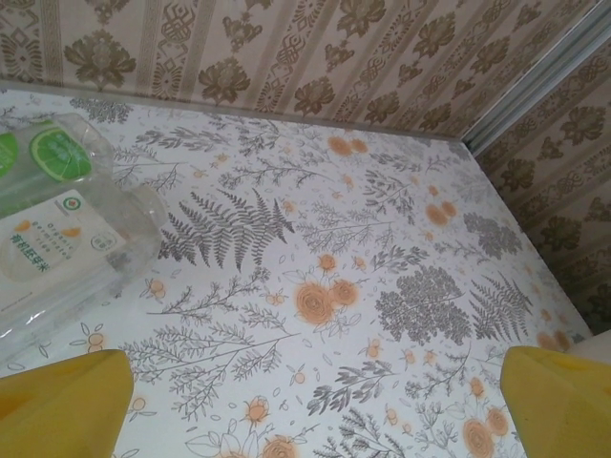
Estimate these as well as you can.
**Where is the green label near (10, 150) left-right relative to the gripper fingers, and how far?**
Left by 0.221 m

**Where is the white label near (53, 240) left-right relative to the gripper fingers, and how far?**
Left by 0.178 m

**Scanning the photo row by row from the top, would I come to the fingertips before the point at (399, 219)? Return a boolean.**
False

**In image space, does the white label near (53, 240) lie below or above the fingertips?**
Above

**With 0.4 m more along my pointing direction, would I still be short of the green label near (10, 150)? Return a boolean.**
False

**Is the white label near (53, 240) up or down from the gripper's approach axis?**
Down

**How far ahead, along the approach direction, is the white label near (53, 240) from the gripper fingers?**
About 0.155 m

